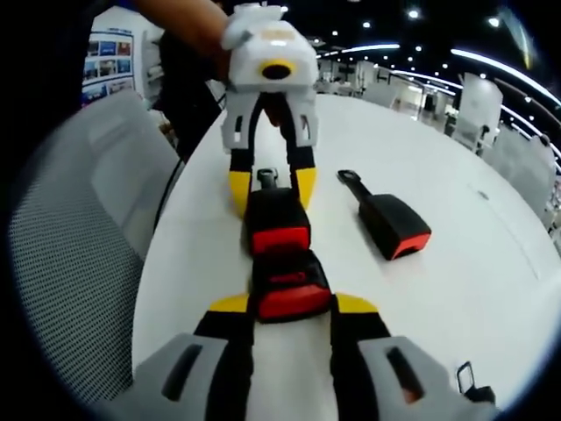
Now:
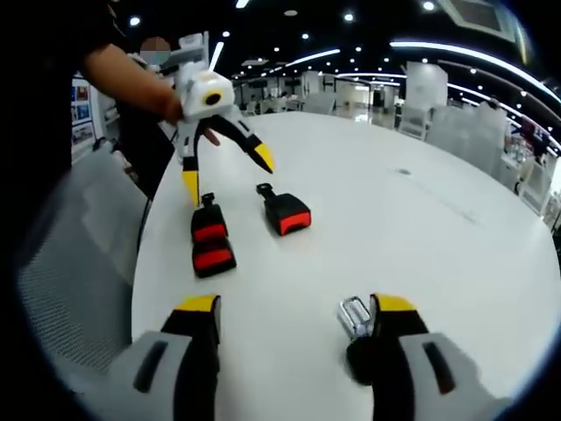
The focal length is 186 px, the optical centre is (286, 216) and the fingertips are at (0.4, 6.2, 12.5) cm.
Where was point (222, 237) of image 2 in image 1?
[304, 251]
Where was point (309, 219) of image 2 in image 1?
[425, 242]
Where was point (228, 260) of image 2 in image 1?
[325, 305]
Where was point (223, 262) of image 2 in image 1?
[315, 307]
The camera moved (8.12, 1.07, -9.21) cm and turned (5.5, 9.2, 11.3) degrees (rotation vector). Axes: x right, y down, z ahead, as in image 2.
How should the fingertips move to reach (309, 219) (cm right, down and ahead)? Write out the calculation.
Match in image 1: (425, 242)
Lens distortion: too large to triangulate
Estimated depth: about 24.9 cm
Right of the camera = (x - centre x) * depth / focal length = (309 - 286) * 24.9 / 186 = 3.1 cm
Down from the camera = (y - centre y) * depth / focal length = (219 - 216) * 24.9 / 186 = 0.4 cm
Offset = (right, down, depth) - fingertips = (3.1, 0.4, 24.9) - (0.4, 6.2, 12.5) = (2.7, -5.8, 12.4) cm
Between the fingers? no
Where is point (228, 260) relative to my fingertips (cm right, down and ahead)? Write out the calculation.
Match in image 1: (325, 305)
Lens distortion: too large to triangulate
Estimated depth: about 19.2 cm
Right of the camera: about -6.4 cm
Down from the camera: about 4.9 cm
Offset = (right, down, depth) - fingertips = (-6.4, 4.9, 19.2) - (0.4, 6.2, 12.5) = (-6.8, -1.3, 6.7) cm
Between the fingers? no
